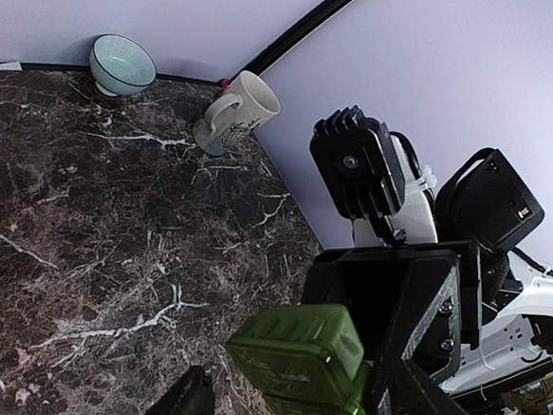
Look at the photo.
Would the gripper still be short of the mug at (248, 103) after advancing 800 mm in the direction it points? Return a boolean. false
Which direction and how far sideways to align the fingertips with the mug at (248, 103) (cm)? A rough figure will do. left: 8
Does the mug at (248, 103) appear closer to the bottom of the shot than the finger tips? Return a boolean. false
